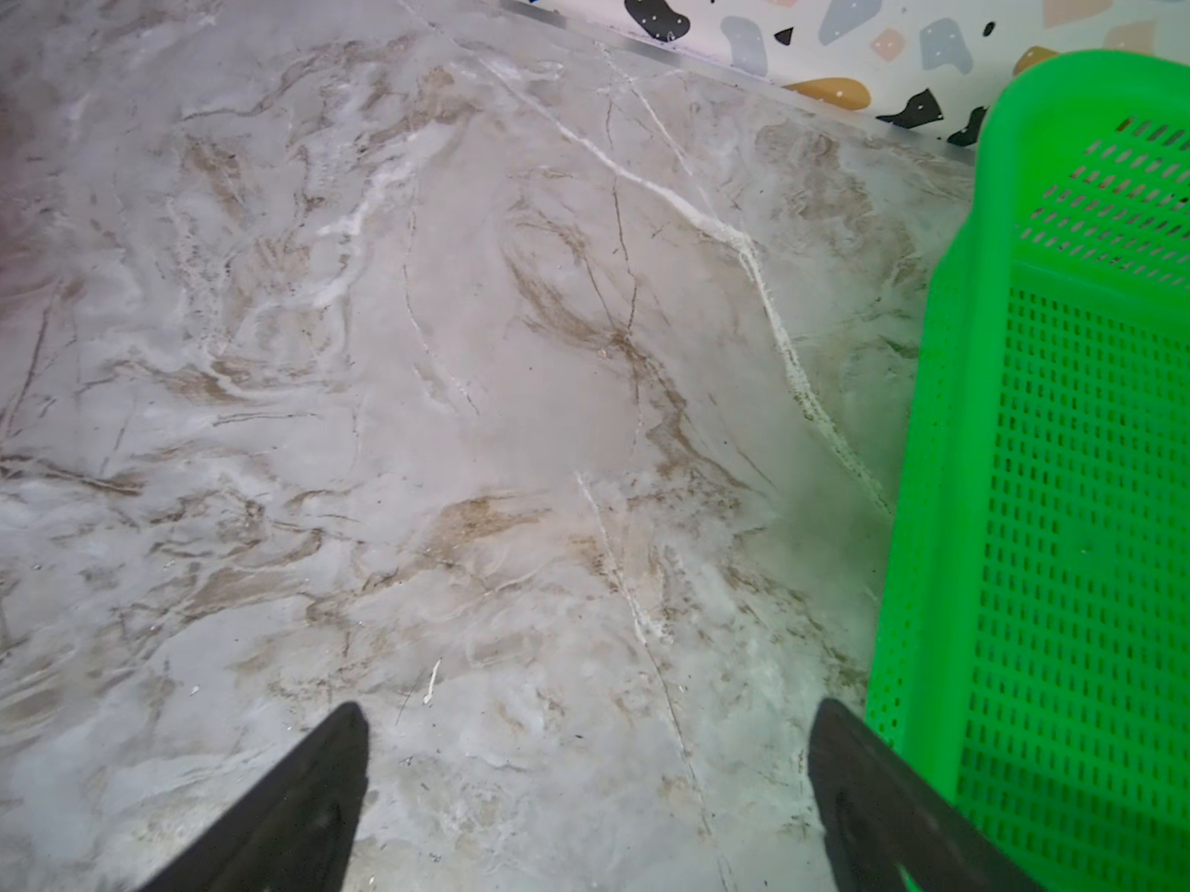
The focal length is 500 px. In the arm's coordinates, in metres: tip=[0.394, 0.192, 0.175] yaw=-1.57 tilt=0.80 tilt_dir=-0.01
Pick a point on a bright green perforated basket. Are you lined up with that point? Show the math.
Bright green perforated basket: pixel (1095, 673)
Where the gripper would land if lowered straight down: (586, 669)
Gap right in the image ≈ 0.248 m
Gap up in the image ≈ 0.002 m
Image right, in the arm's axes = (cos(yaw), sin(yaw)) = (cos(-1.57), sin(-1.57)) = (0.001, -1.000)
Image up, in the arm's axes = (-sin(yaw), cos(yaw)) = (1.000, 0.001)
Move = gap right · image right + gap up · image up = 0.248 · (0.001, -1.000) + 0.002 · (1.000, 0.001) = (0.002, -0.248) m
New position = tip + move = (0.394, 0.192) + (0.002, -0.248) = (0.396, -0.056) m
Distance to move = √(0.002² + (-0.248)²) = 0.248 m
Lined up (within 0.02 m)? 0.248 ≥ 0.02, so no
